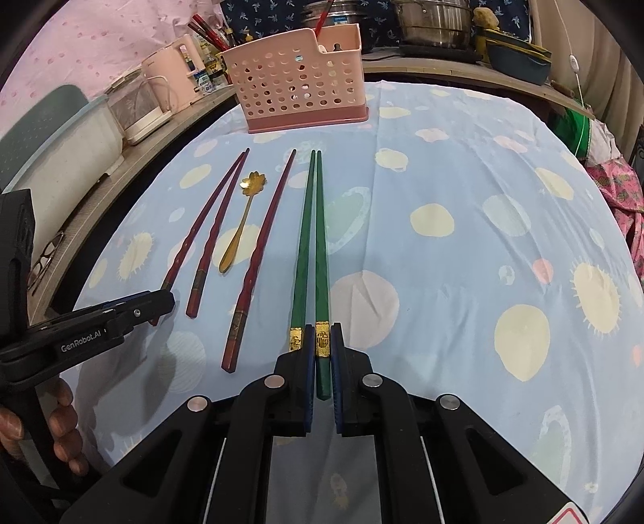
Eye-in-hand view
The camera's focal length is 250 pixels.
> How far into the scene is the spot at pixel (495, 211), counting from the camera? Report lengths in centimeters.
It's 16.3cm away.
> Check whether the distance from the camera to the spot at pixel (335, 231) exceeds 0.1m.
Yep
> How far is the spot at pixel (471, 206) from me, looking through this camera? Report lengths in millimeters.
Estimated at 171mm.
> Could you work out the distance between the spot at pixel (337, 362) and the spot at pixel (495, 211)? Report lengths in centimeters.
Estimated: 17.3cm.
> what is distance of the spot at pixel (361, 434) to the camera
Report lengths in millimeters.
It's about 63mm away.
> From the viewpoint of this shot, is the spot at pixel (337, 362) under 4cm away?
Nope
